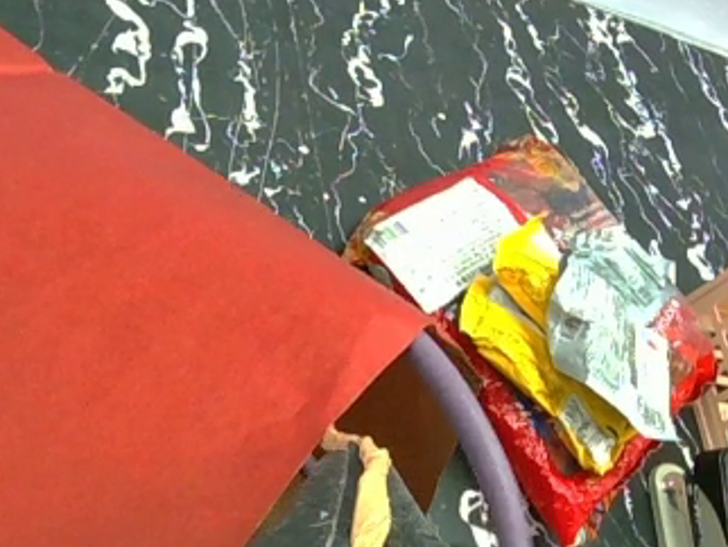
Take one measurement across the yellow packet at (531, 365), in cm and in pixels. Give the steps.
Actual span ~ 12.2 cm
Edge pixels: (466, 296), (618, 457)
Span in pixels = sqrt((618 - 466)**2 + (457 - 296)**2) = 221 px
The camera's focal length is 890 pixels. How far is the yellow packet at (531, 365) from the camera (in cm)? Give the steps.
Distance from the camera = focal length * actual span / span in pixels = 890 * 12.2 / 221 = 49.1 cm
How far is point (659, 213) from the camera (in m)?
0.734
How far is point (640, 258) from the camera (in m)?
0.532
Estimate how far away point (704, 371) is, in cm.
57.1
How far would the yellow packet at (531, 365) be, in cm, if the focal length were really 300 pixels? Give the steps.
Distance from the camera = focal length * actual span / span in pixels = 300 * 12.2 / 221 = 16.6 cm
